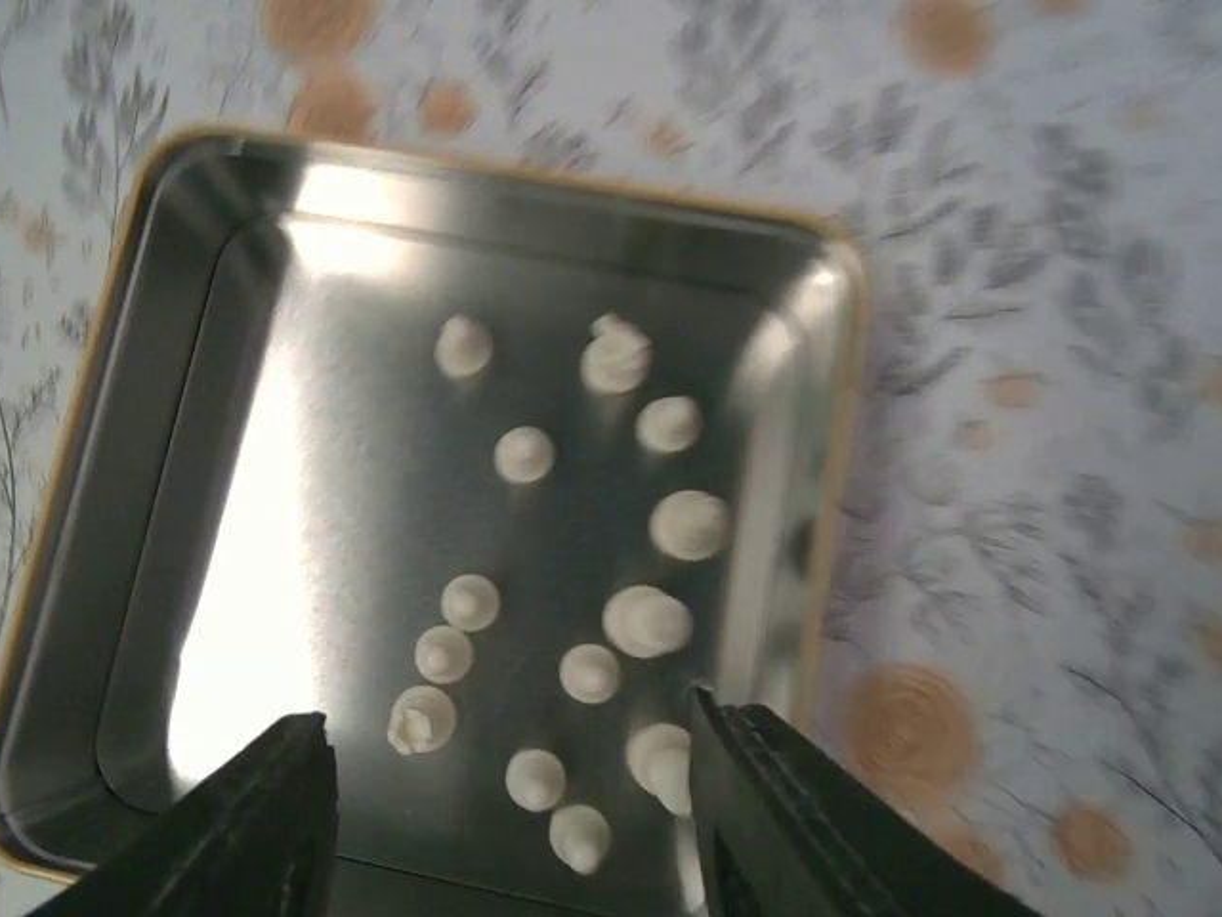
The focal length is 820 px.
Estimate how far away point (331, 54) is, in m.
0.269
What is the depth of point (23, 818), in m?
0.190
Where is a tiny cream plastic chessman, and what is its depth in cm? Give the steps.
Pixel: (535, 774)
Endpoints: (505, 780), (566, 780)
Size in pixels = 566 − 505 = 61 px
Physical size ≈ 1.7 cm
Distance = focal length × physical size / size in pixels = 820 × 1.7 / 61 = 22.9 cm
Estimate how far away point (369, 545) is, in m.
0.238
